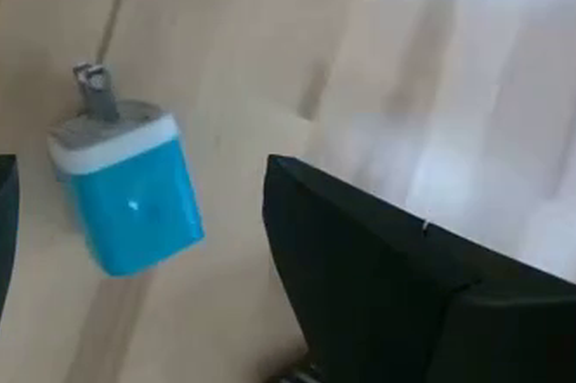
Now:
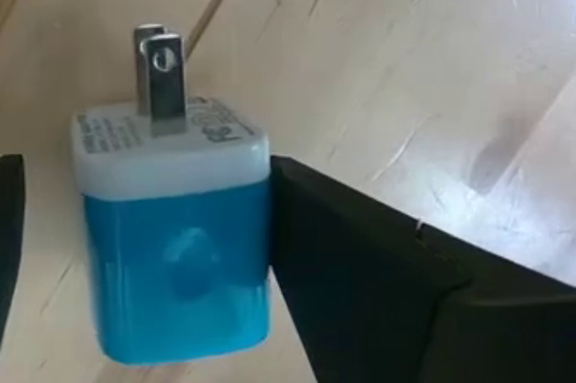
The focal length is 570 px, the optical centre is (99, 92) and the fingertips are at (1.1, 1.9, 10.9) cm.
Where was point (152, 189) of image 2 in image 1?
[108, 160]
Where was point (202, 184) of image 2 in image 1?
[138, 149]
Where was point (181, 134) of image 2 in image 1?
[118, 124]
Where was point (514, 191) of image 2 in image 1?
[333, 111]
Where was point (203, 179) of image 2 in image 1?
[139, 146]
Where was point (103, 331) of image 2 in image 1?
[100, 259]
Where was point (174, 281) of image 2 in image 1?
[137, 216]
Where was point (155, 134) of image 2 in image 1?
[101, 128]
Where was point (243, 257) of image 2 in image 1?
[176, 188]
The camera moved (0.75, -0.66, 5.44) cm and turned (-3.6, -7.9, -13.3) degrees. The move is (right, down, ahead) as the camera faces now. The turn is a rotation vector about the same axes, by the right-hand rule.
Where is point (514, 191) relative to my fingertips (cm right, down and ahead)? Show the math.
Same point in image 1: (333, 111)
Lens distortion: small
With the camera's turn undone = (333, 111) rotated by (3.6, 7.9, 13.3) degrees = (422, 142)
Shift in x = 422 - 514 = -92 px
Pixels from centre = 422 - 99 = 323 px
Depth = (focal length × move right - pixels from centre × move ahead) / shift = (570 × 0.75 - 323 × 5.44) / (-92) = (427.5 - 1757.12) / (-92) = -1329.62 / (-92) = 14.5 cm
Right of the camera ≈ 10.7 cm
Down from the camera ≈ 2.6 cm
From the fingertips = (right, down, depth) - fingertips = (10.7, 2.6, 14.5) - (1.1, 1.9, 10.9) = (9.6, 0.7, 3.6) cm
Would the fingertips close on that exact spot? no
